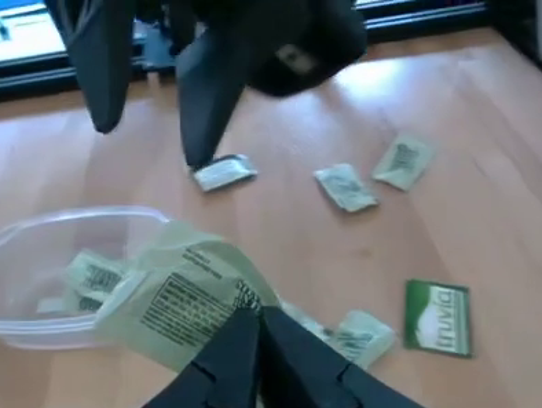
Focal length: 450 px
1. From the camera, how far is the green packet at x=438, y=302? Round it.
30 cm
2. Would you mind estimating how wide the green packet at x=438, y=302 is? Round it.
4 cm
